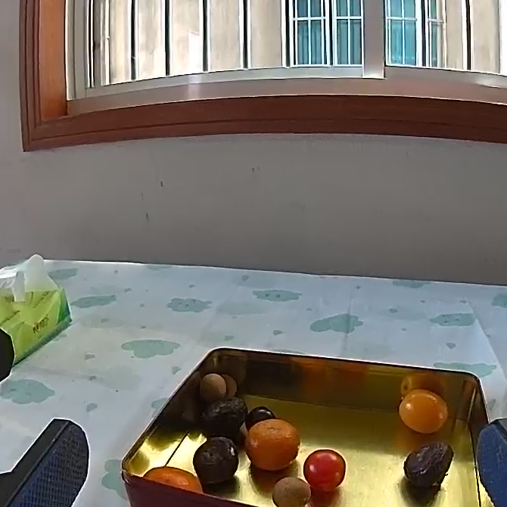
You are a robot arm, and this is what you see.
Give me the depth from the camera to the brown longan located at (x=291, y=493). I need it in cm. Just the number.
28.8
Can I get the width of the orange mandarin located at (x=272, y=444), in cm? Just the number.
4.1
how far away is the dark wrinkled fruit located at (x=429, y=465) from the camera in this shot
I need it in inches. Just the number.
11.9
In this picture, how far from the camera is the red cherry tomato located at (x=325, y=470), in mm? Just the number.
305
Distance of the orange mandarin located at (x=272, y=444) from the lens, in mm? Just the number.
327
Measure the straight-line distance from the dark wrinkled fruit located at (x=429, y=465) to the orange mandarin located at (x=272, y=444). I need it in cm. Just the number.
11.4
